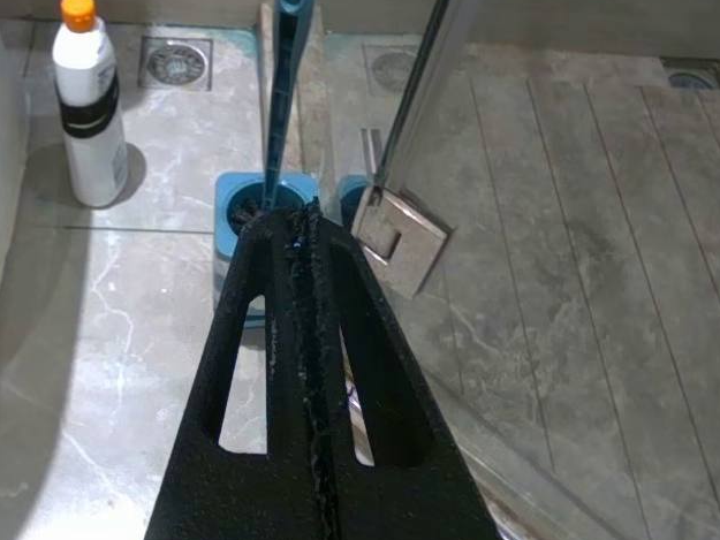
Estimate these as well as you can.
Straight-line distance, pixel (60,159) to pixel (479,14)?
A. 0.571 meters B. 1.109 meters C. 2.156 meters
A. 0.571 meters
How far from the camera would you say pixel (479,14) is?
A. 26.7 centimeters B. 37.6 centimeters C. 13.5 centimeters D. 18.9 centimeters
B. 37.6 centimeters
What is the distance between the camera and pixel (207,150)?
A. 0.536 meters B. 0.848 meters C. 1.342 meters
B. 0.848 meters
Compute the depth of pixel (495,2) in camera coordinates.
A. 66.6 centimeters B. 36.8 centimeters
B. 36.8 centimeters
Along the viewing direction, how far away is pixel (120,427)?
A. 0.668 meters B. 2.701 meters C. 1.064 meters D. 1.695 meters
A. 0.668 meters
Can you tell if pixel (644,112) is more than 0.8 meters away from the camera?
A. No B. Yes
A. No
